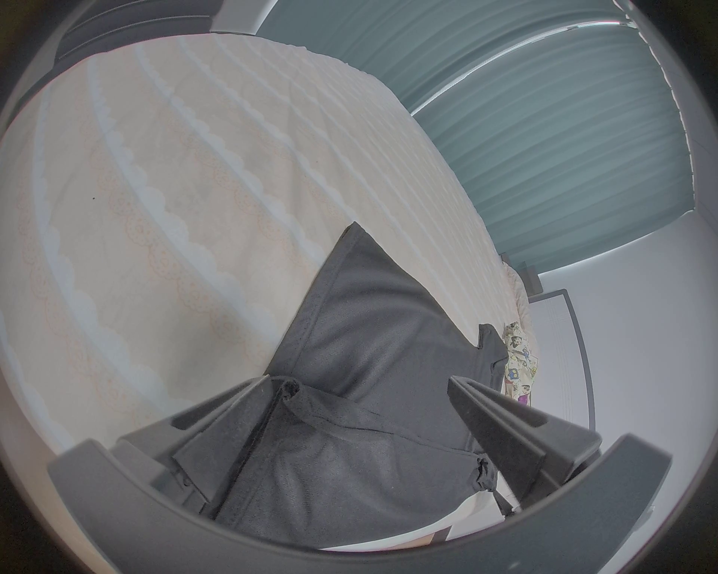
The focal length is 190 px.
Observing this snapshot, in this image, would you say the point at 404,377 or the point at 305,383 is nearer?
the point at 305,383

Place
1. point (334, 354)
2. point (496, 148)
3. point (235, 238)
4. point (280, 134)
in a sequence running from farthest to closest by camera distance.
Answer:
point (496, 148) > point (280, 134) > point (334, 354) > point (235, 238)

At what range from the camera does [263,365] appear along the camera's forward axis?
11.7 centimetres

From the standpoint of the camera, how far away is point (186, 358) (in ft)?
0.282

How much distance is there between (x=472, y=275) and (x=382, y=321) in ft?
1.433

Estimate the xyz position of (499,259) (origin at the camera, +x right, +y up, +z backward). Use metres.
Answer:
(0.954, 0.186, -1.138)

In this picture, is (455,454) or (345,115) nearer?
(455,454)

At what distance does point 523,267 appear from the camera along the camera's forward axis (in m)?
1.569

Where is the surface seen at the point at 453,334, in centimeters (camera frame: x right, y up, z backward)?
(15.6, -7.9, -29.7)

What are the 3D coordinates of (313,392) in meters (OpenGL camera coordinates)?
(-0.032, -0.076, -0.128)

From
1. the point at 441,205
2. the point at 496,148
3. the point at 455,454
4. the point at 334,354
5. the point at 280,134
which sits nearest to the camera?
the point at 334,354

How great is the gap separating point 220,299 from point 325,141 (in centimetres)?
24.8

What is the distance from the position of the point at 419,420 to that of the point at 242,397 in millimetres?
203

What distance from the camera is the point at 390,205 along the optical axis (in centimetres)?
29.2

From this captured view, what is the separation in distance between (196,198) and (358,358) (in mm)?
182

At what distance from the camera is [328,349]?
149 millimetres

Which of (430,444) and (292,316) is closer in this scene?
(292,316)

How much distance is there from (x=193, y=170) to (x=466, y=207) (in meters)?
1.034

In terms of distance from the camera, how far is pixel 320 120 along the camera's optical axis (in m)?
0.243

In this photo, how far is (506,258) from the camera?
1.525 metres

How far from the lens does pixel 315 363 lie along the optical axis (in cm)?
13.8

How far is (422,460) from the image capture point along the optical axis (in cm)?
17.5

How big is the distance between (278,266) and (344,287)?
0.202 ft
